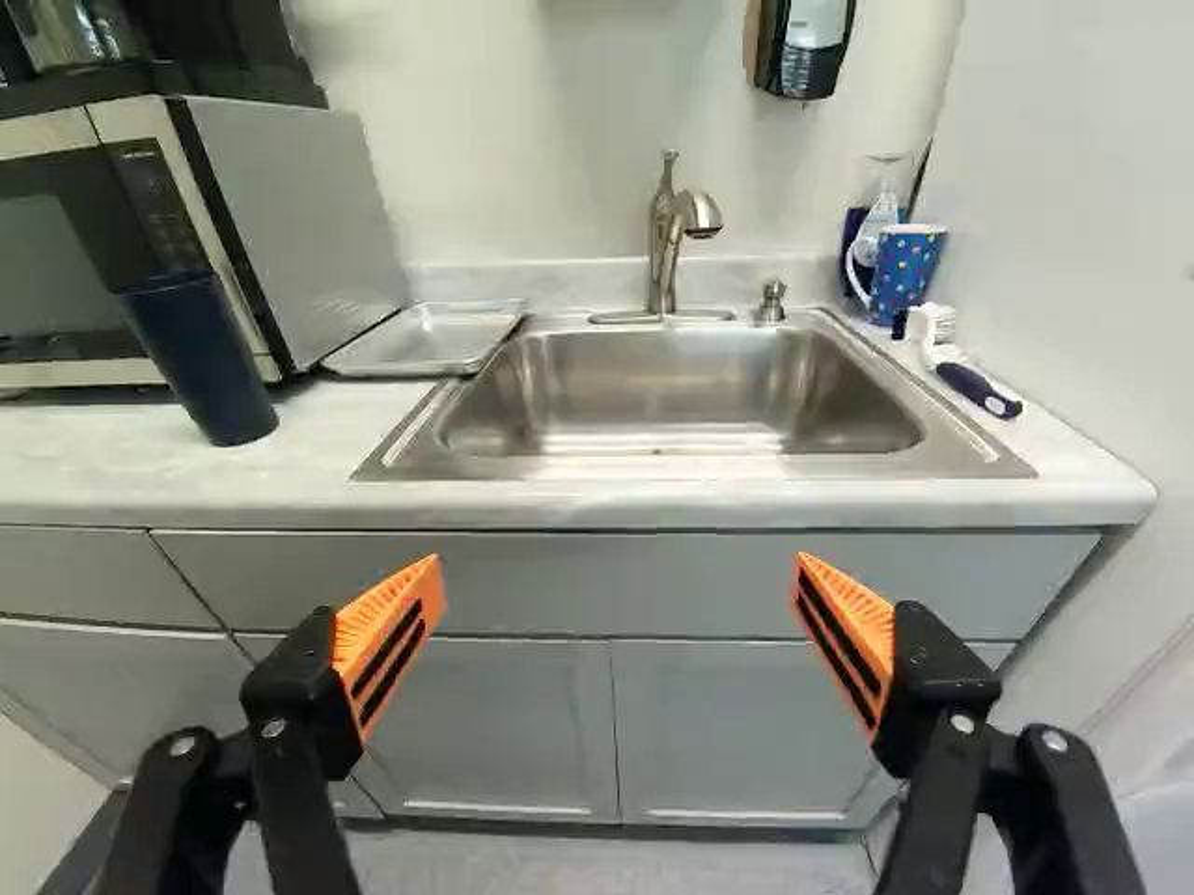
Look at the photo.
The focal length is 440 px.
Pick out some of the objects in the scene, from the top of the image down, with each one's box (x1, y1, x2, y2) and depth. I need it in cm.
1. wall soap dispenser: [754, 0, 856, 101], 59.6 cm
2. metal faucet: [590, 151, 733, 324], 62.5 cm
3. dark blue cup: [838, 205, 909, 298], 74.0 cm
4. blue polka dot mug: [847, 224, 948, 326], 65.0 cm
5. dark blue cup: [119, 270, 278, 446], 40.4 cm
6. clear plastic tray: [323, 300, 524, 379], 73.9 cm
7. dish brush: [907, 302, 1024, 420], 61.7 cm
8. stainless steel sink: [356, 311, 1032, 479], 82.4 cm

